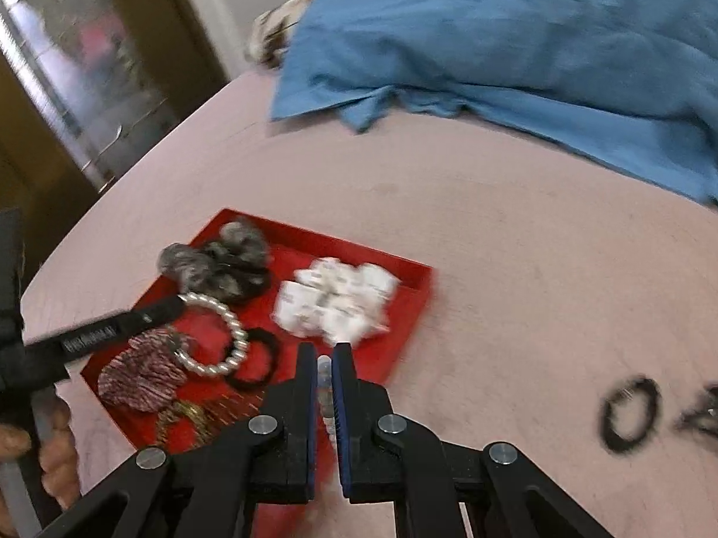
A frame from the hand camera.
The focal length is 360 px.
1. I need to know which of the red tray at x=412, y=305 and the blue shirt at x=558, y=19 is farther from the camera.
The blue shirt.
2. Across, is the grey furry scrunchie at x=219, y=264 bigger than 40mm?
Yes.
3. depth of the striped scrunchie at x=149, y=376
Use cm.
26.4cm.
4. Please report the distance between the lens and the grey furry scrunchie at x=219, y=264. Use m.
0.302m.
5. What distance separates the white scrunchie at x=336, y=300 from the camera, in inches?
10.0in.
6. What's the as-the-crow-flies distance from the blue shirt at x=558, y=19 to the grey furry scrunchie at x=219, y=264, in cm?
46.1cm.
